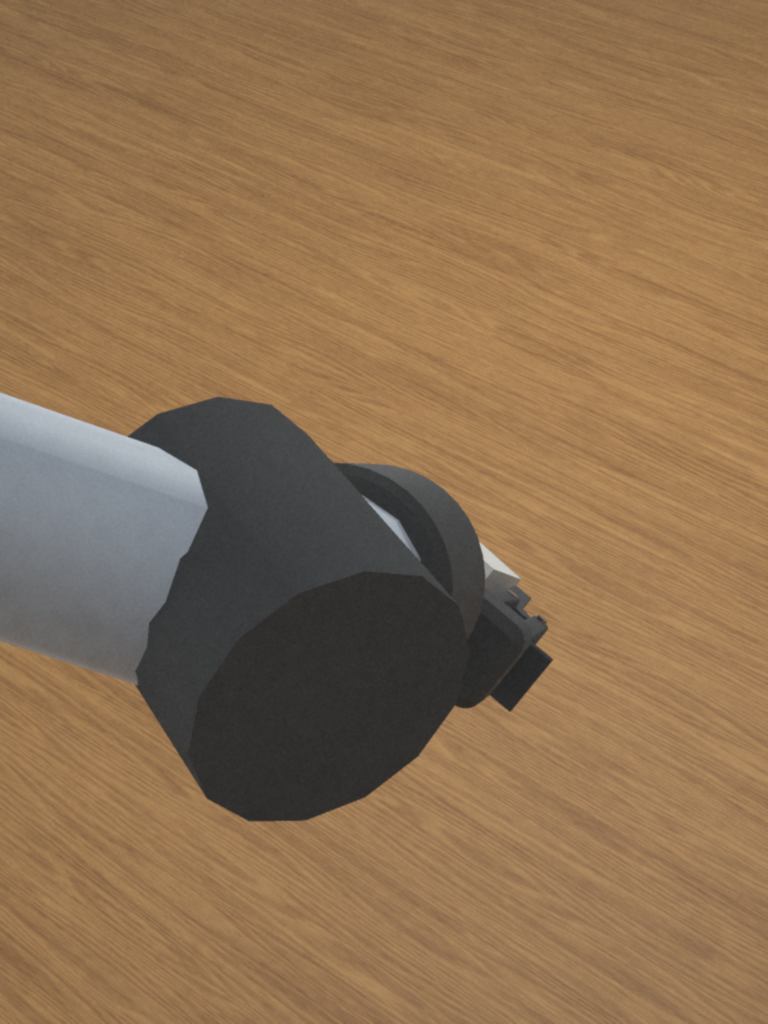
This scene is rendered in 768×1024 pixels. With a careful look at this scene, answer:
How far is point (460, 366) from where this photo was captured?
2.705 meters

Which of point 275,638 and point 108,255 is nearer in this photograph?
point 275,638

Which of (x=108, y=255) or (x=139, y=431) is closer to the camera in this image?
(x=139, y=431)

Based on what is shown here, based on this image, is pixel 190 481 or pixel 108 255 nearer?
pixel 190 481

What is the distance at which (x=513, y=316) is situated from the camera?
2823 mm

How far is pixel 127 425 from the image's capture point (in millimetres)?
2571

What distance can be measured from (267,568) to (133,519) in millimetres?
37

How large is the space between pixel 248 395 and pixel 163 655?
221.8 centimetres

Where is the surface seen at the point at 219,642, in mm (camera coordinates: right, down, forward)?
(-38, 30, 417)

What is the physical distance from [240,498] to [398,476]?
0.118 metres

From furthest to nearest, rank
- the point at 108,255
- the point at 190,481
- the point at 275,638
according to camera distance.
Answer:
the point at 108,255 > the point at 190,481 > the point at 275,638

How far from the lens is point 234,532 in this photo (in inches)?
17.11

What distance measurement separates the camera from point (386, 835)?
6.405ft

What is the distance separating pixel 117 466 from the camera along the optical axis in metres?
0.442

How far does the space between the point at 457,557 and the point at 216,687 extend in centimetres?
14.4

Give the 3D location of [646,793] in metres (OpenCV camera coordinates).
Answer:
(0.291, 0.312, 2.007)

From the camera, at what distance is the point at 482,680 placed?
59.5cm

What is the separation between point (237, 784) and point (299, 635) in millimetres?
44

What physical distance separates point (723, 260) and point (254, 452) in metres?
2.614

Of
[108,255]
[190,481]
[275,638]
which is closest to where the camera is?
[275,638]

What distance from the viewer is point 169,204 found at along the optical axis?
10.195 feet

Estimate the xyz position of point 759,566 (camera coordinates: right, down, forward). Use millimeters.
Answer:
(483, 70, 2331)

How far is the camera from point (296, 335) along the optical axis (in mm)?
2770
